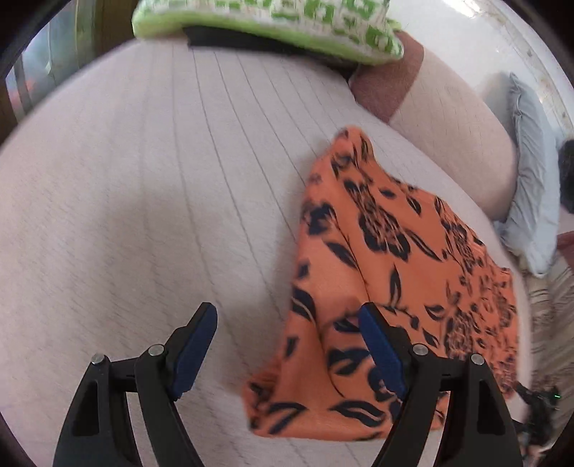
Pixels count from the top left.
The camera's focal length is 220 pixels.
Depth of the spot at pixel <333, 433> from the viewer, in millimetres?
91 mm
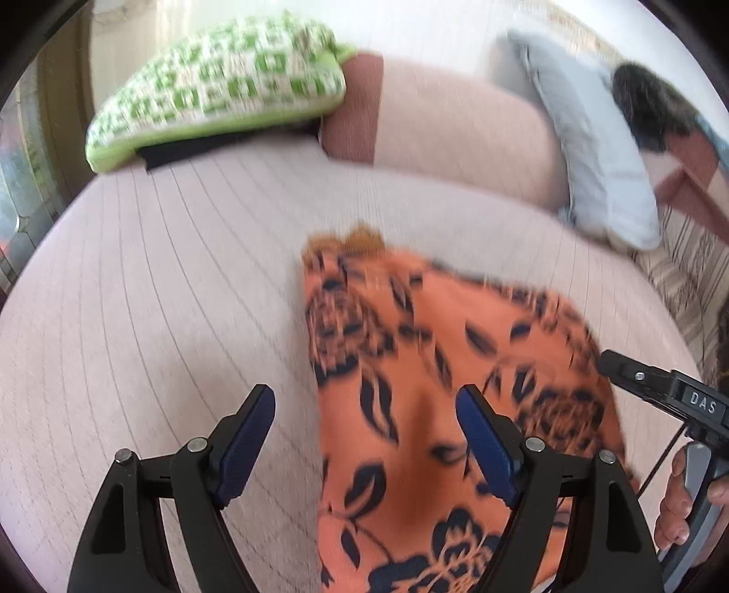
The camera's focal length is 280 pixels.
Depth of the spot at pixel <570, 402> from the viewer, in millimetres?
154 mm
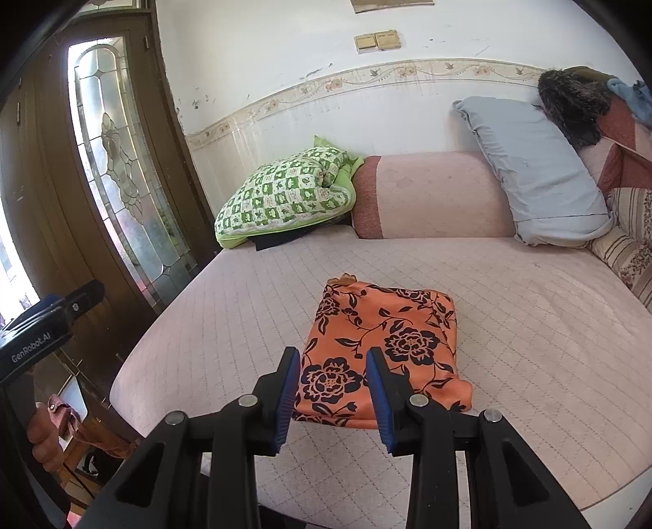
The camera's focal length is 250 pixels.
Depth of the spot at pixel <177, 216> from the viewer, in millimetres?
1069 mm
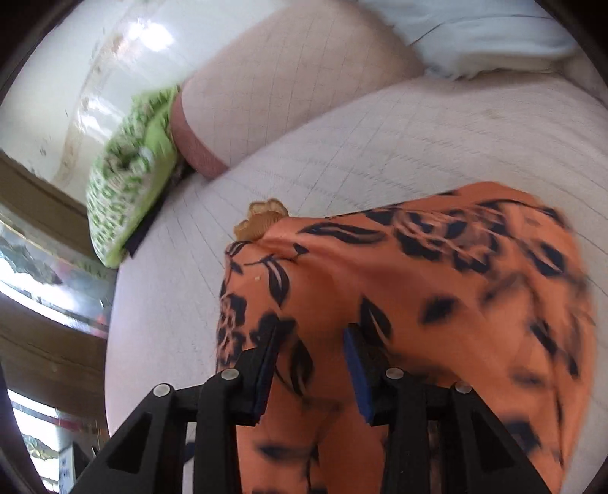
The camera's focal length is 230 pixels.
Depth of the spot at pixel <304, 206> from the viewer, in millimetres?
247 mm
